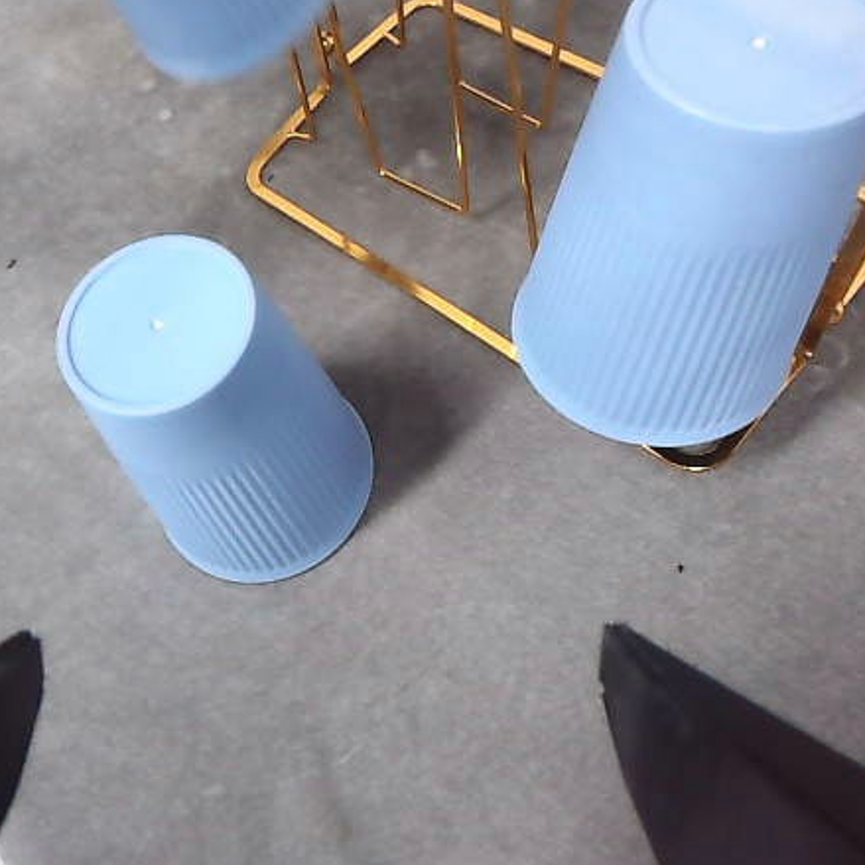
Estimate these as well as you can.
Would the gripper have to move left or right to meet the blue ribbed cup at (706, 201)?
Answer:
Right.
in the cam frame, jaws up or down toward the blue ribbed cup at (706, 201)
Answer:
Up.
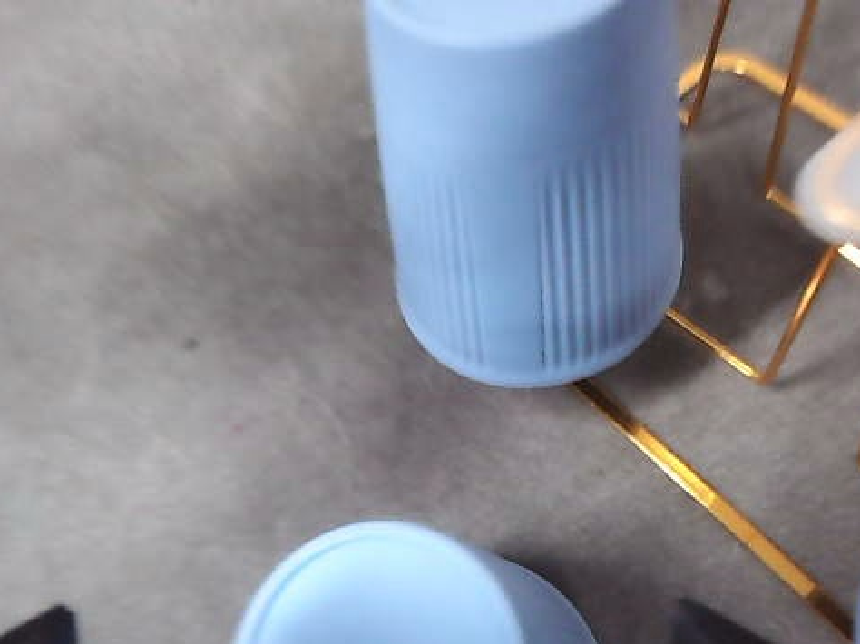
Would the gripper have to move left or right to meet the blue ribbed cup at (527, 113)?
Answer:
Right.
in the cam frame, jaws up or down toward the blue ribbed cup at (527, 113)
Answer:
Up.
